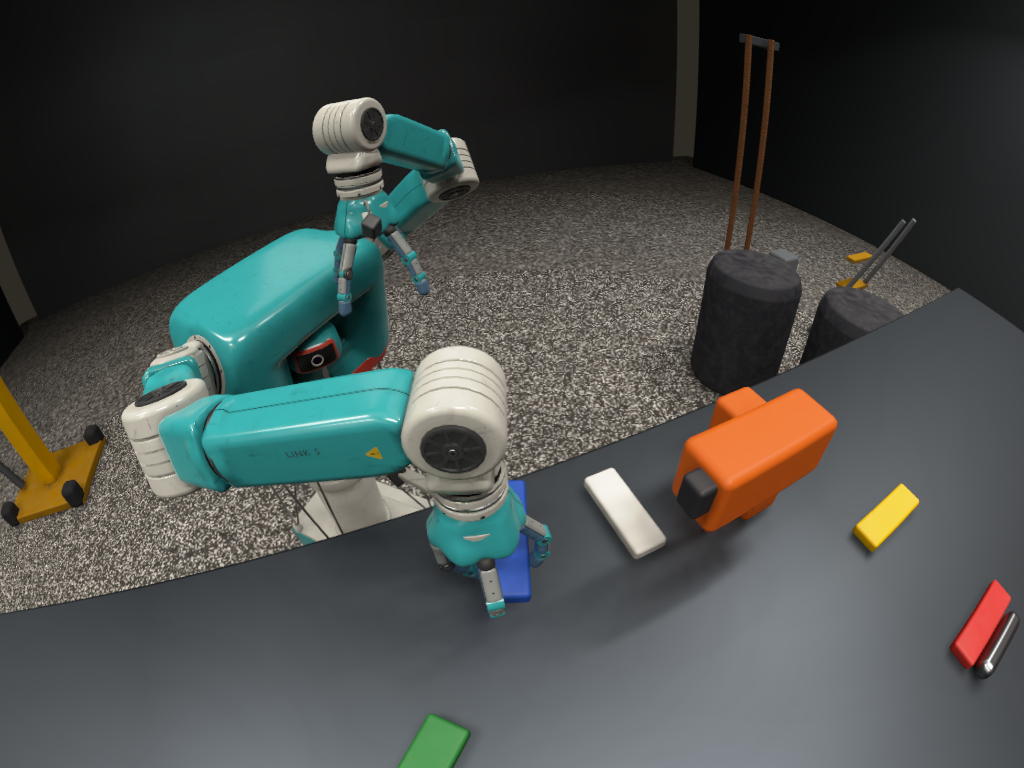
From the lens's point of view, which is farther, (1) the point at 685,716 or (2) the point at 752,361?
(2) the point at 752,361

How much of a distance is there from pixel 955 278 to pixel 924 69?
1.908 m

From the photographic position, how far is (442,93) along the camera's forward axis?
4.415 m

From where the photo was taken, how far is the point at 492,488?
0.323 m

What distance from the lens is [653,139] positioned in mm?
5670

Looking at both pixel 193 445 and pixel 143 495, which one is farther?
pixel 143 495

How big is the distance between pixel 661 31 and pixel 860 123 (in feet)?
9.733

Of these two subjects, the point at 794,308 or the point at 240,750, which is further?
the point at 794,308

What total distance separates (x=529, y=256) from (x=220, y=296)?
2784 mm

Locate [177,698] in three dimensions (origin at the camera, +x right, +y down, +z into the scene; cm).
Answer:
(-38.5, 36.2, 35.5)

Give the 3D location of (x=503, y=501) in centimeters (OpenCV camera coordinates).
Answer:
(-0.6, 9.0, 35.0)

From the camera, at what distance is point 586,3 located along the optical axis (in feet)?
13.914

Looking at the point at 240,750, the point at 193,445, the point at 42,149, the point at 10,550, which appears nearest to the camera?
the point at 193,445

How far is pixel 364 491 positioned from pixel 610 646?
0.854m

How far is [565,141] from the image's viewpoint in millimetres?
5276

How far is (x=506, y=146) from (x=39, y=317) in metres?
6.229

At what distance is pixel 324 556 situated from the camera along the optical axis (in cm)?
52.6

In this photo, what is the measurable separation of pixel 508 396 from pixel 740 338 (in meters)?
1.040

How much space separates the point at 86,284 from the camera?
12.403ft

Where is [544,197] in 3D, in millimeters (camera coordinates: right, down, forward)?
(329, -1890, 4492)

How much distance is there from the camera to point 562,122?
511.0 centimetres

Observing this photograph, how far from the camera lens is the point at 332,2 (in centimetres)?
337.0

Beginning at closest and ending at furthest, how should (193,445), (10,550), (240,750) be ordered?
(193,445) → (240,750) → (10,550)
